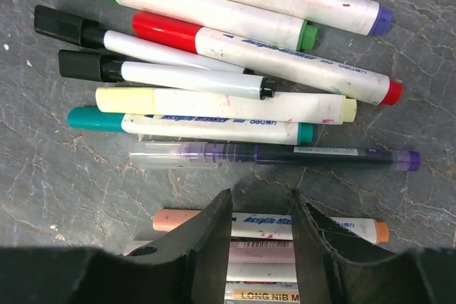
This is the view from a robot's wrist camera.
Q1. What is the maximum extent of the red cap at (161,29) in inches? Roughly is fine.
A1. 1 inch

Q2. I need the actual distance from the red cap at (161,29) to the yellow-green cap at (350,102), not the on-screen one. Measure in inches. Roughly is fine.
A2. 4 inches

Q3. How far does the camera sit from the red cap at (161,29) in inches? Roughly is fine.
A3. 5 inches

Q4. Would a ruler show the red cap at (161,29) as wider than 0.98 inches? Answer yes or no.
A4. no

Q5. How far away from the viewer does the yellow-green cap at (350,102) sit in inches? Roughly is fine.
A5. 5 inches

